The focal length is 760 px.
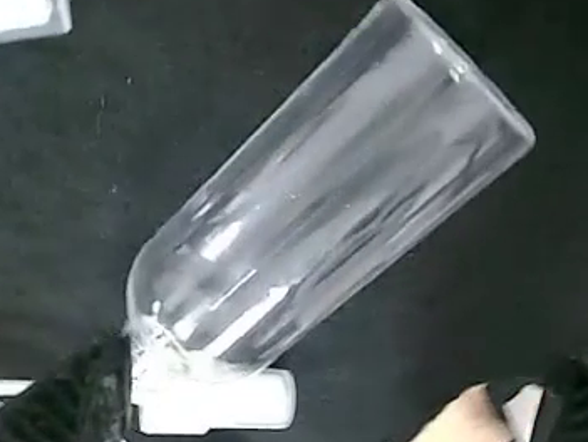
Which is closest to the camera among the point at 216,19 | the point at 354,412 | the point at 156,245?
the point at 216,19

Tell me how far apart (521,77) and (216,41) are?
7.2 cm

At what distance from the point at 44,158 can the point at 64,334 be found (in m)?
0.05

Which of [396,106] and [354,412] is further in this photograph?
[354,412]

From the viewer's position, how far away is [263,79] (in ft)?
0.58

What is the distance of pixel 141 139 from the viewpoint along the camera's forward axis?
179 millimetres

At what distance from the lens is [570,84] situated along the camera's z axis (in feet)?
0.62

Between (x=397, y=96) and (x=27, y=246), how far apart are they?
99 mm

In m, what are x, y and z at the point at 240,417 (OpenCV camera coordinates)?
(-0.015, 0.057, 0.218)

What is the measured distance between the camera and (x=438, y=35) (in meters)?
0.17

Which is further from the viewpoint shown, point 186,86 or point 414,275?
point 414,275

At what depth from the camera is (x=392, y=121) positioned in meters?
0.18

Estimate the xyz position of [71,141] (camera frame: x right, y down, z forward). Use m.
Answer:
(-0.053, -0.019, 0.177)

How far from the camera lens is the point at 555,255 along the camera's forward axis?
21.4cm

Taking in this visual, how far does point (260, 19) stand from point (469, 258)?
0.09 m

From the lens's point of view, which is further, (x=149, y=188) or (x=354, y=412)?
(x=354, y=412)

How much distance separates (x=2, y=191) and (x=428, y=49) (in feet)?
0.34

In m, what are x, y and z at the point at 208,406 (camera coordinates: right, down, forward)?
(-0.024, 0.053, 0.214)

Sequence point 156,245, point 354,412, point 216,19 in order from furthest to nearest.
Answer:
point 354,412 > point 156,245 > point 216,19

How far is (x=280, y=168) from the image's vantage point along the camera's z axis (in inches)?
7.29

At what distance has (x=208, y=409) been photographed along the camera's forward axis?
215mm

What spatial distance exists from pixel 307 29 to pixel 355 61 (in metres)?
0.01

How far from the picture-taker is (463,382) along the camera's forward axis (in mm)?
235
